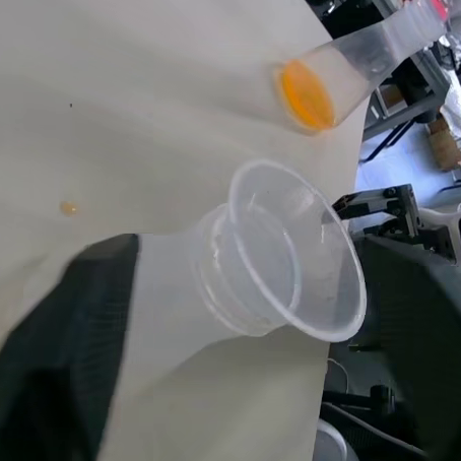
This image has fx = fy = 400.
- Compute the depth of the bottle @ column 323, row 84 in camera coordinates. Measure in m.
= 0.424
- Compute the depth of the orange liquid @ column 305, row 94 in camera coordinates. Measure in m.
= 0.428
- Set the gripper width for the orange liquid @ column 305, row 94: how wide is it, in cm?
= 4.2
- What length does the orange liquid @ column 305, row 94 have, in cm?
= 8.3
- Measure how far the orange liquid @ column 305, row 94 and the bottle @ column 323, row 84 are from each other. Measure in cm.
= 2.2
